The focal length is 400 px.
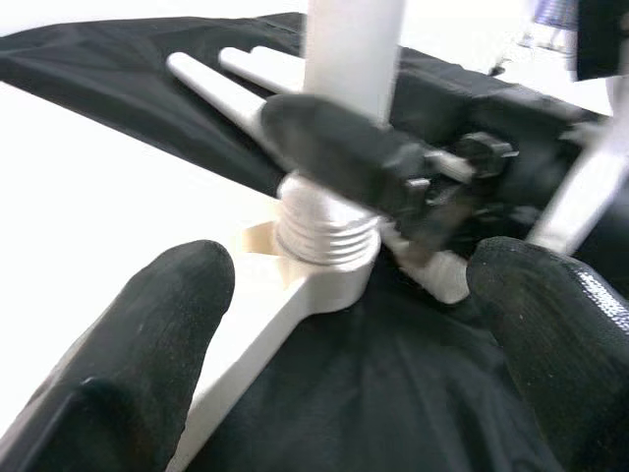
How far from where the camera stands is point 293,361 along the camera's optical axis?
0.197 metres

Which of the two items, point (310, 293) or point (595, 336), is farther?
point (310, 293)

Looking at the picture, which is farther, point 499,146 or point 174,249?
point 499,146

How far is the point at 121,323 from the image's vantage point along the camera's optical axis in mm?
62

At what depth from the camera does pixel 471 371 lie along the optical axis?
19.9 centimetres

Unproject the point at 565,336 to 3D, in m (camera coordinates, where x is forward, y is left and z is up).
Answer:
(0.065, -0.040, -0.017)

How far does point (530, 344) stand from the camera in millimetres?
74

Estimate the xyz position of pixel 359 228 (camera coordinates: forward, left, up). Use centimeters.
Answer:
(17.6, -1.7, 0.3)

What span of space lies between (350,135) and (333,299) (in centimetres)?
11.2

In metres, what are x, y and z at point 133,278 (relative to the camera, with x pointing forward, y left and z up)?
(0.073, 0.035, -0.008)

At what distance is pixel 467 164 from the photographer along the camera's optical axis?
0.394 feet

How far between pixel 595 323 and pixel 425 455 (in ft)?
0.427

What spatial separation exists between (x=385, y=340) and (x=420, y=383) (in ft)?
0.093

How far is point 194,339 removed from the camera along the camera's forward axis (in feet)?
0.242

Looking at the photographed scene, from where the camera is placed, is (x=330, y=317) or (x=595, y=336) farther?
(x=330, y=317)

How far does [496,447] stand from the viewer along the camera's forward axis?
0.172 meters

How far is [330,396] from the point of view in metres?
0.184

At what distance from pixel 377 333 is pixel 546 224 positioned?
0.401 ft

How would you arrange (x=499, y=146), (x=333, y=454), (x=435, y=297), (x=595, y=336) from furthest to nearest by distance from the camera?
(x=435, y=297), (x=333, y=454), (x=499, y=146), (x=595, y=336)

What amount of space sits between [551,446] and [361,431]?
0.374ft

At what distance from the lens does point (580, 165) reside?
11.1 cm

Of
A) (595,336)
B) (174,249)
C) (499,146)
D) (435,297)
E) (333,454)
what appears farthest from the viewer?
(435,297)

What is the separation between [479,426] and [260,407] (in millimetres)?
98
